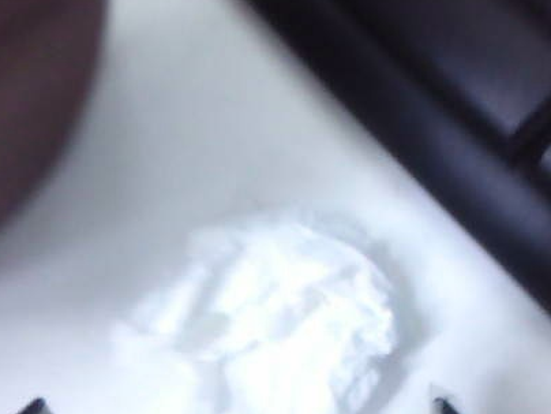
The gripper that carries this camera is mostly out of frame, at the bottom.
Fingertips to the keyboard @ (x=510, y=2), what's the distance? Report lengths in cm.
The gap is 8.9 centimetres.
